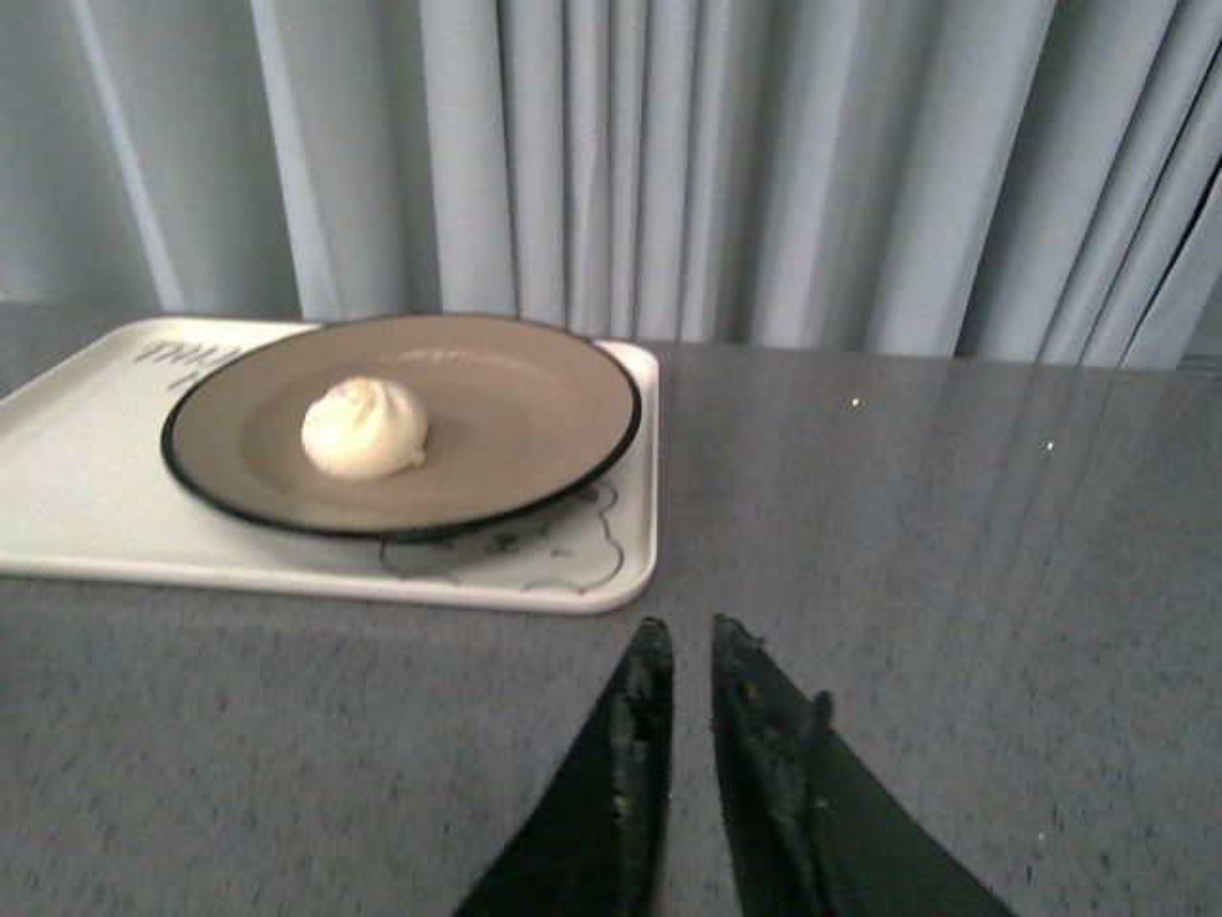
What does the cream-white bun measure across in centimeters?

5.8 cm

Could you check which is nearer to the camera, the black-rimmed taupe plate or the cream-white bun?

the cream-white bun

